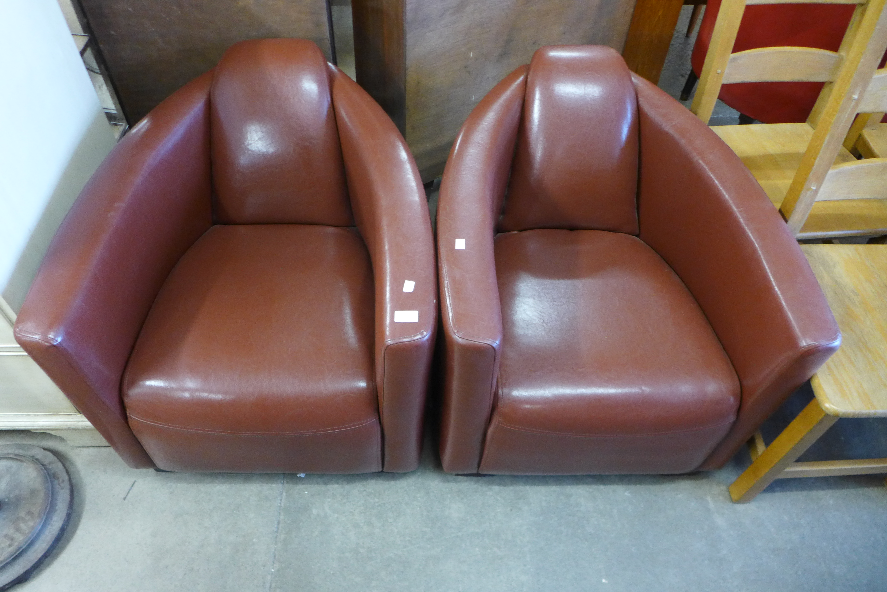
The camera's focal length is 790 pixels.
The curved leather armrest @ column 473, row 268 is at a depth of 1.51m.
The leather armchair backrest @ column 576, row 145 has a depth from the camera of 1.79m.
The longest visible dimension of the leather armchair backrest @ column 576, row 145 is 0.42m.
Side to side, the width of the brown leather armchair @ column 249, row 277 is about 0.80m.
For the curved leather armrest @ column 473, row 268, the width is 0.11m.
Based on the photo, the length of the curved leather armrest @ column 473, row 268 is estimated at 0.77m.
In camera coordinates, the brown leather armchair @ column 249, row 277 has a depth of 1.73m.
